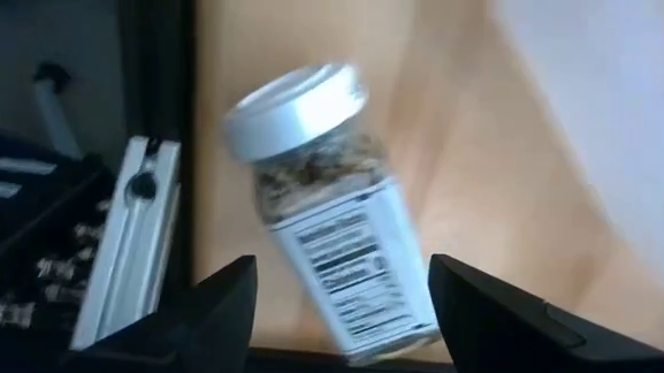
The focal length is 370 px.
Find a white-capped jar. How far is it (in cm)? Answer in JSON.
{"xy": [330, 207], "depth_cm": 10.8}
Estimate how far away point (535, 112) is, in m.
0.140
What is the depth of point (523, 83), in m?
0.135
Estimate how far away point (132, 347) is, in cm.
5.7
